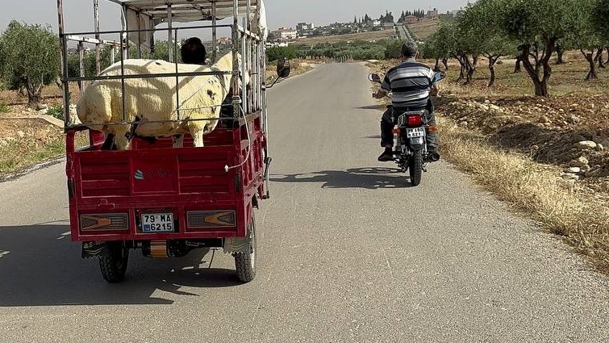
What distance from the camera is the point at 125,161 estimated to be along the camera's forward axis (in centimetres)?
556

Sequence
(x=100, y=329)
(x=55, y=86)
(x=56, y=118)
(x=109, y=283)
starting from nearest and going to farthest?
(x=100, y=329)
(x=109, y=283)
(x=56, y=118)
(x=55, y=86)

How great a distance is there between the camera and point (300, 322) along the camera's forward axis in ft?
16.7

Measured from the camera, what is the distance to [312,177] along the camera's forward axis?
11.1m

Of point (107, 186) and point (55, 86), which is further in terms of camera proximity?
point (55, 86)

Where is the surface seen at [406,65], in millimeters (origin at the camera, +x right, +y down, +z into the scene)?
(1446, -1512, 10491)

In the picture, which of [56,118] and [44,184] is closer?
[44,184]

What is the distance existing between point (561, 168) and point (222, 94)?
6810 mm

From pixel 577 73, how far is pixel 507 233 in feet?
140

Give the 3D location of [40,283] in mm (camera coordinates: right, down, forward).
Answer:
(-2239, 957, 5992)

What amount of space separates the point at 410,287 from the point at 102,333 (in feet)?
7.84

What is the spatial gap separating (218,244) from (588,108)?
18.1 meters

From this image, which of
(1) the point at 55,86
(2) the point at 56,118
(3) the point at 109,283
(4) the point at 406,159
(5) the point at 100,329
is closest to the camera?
(5) the point at 100,329

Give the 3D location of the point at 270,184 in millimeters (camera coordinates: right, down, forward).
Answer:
(-499, 186, 10530)

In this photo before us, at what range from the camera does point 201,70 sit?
5871 mm

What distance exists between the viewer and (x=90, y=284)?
6.00 m

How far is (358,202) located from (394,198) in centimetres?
49

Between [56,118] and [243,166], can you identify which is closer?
[243,166]

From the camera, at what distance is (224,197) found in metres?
5.59

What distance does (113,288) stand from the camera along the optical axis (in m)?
5.91

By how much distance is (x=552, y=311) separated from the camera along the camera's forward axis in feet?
17.3

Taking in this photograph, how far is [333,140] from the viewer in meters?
15.5

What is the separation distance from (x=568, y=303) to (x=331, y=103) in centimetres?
2225
